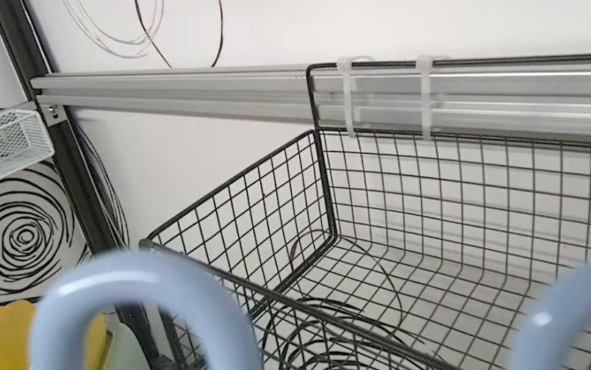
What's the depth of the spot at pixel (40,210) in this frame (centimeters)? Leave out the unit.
66.9
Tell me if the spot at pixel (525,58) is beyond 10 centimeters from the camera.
yes
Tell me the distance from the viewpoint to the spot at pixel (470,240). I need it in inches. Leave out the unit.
13.9
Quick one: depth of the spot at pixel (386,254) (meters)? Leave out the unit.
0.415
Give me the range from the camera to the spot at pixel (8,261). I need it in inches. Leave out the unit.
25.4
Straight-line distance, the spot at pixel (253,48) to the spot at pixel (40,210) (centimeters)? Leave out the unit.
44.0
